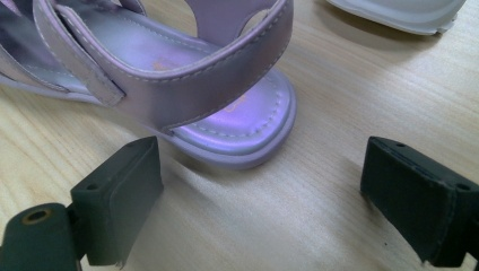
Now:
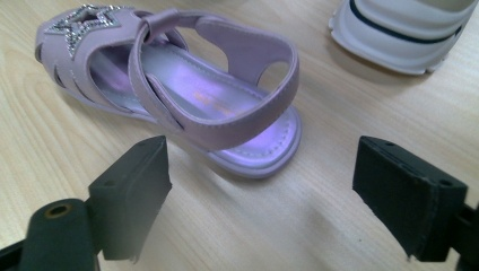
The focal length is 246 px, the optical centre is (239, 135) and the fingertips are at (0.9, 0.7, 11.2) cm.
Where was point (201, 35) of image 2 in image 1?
out of view
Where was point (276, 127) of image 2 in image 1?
[262, 98]
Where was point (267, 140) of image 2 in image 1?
[252, 116]
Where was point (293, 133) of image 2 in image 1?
[286, 107]
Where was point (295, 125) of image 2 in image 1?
[288, 97]
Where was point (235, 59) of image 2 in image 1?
[205, 16]
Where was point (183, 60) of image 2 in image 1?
[140, 26]
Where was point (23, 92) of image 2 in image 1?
out of view
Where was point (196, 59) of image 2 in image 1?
[155, 24]
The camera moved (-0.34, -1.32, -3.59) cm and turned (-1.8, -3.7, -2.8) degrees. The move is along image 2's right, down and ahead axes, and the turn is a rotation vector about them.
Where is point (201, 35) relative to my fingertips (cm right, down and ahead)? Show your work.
Match in image 1: out of view, so can't triangulate
Depth by eye ≈ 14.0 cm
Right of the camera = (x - centre x) × depth / focal length = (201 - 239) × 14.0 / 246 = -2.2 cm
Down from the camera = (y - centre y) × depth / focal length = (35 - 135) × 14.0 / 246 = -5.7 cm
Offset = (right, down, depth) - fingertips = (-2.2, -5.7, 14.0) - (0.9, 0.7, 11.2) = (-3.1, -6.4, 2.8) cm
Between the fingers? no
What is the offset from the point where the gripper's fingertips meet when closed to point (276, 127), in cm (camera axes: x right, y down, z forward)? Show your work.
Match in image 1: (262, 98)
Lens distortion: small
With the camera's turn undone = (262, 98) rotated by (1.8, 3.7, 2.8) degrees = (280, 91)
Shift in y = 91 - 127 = -36 px
Pixels from centre = 91 - 135 = -44 px
Depth = (focal length × move down - pixels from centre × move ahead) / shift = (246 × (-1.32) - (-44) × (-3.59)) / (-36) = (-324.72 - 157.96) / (-36) = -482.68 / (-36) = 13.4 cm
Right of the camera = (x - centre x) × depth / focal length = (276 - 239) × 13.4 / 246 = 2.0 cm
Down from the camera = (y - centre y) × depth / focal length = (127 - 135) × 13.4 / 246 = -0.4 cm
Offset = (right, down, depth) - fingertips = (2.0, -0.4, 13.4) - (0.9, 0.7, 11.2) = (1.1, -1.1, 2.2) cm
Between the fingers? no
